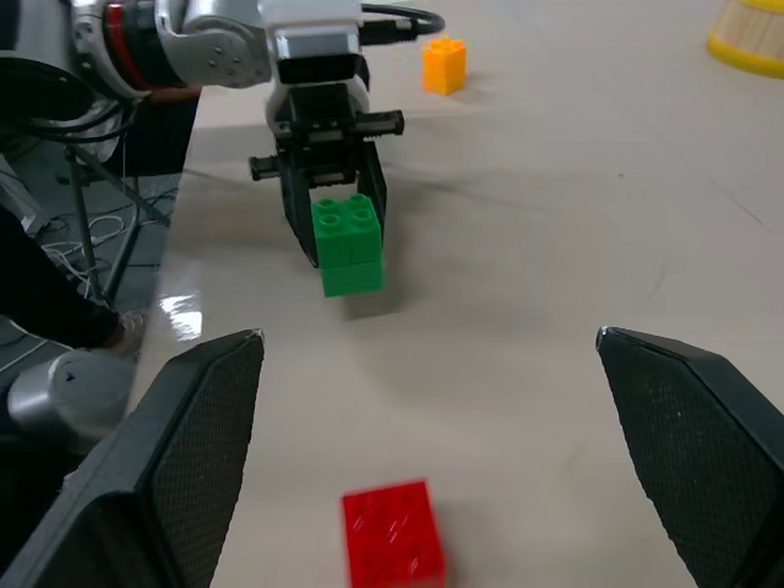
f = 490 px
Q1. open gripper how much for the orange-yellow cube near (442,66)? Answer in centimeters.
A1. 4.3

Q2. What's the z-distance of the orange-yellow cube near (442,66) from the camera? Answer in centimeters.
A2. 45.0

